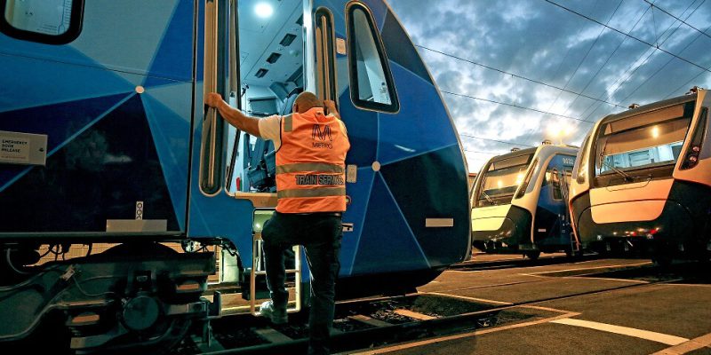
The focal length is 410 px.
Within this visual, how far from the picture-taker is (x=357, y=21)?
3.27 meters

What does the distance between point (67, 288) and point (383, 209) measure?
1985 millimetres

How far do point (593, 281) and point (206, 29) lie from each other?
6216 mm

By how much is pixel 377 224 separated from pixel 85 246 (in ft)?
6.79

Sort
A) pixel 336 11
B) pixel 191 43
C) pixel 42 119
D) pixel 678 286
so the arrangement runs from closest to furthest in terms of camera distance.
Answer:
pixel 42 119
pixel 191 43
pixel 336 11
pixel 678 286

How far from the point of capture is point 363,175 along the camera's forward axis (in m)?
3.00

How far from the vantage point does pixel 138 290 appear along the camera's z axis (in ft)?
7.41

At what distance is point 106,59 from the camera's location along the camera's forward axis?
2186mm

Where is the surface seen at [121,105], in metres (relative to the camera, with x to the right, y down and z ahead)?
(-1.26, -0.39, 2.19)

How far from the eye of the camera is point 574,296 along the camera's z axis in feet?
15.5

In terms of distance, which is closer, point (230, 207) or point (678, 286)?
point (230, 207)

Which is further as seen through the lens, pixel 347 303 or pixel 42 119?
pixel 347 303

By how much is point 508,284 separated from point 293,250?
13.2 feet

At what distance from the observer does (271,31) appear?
4.27 m

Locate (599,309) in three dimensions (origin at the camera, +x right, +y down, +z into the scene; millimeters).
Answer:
(2427, 1313, 4031)

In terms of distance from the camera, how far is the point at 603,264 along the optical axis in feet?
30.9

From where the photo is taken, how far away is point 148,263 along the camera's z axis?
230 centimetres

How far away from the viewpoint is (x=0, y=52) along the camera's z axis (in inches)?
77.9

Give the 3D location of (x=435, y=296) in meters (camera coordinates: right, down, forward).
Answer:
(0.98, 1.45, 4.93)

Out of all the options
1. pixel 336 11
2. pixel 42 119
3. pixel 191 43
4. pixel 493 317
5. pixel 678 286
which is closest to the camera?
pixel 42 119

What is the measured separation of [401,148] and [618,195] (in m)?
4.97

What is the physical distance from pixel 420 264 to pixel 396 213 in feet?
1.56
